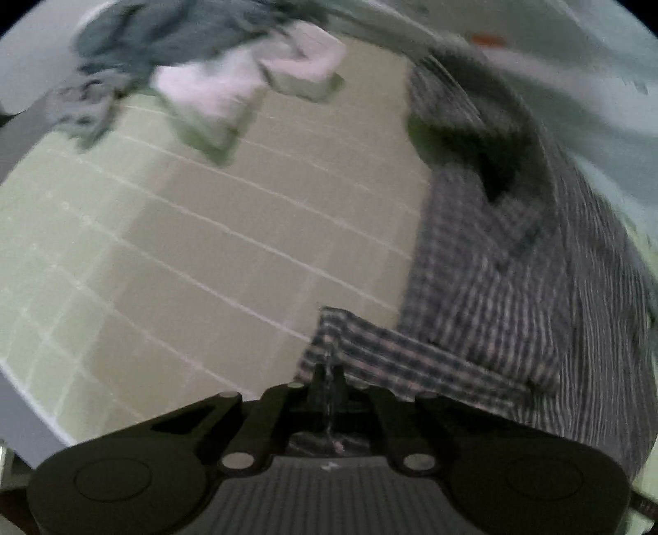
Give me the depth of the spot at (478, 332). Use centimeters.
Its depth is about 20.7 cm.
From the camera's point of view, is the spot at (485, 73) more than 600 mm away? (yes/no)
no
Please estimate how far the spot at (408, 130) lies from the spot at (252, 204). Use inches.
~8.1 in
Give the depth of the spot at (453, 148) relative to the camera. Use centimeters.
Roughly 28.7 cm from the viewpoint.
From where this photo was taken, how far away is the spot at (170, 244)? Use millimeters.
It's roughly 197 mm from the lens.
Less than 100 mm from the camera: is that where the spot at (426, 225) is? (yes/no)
no
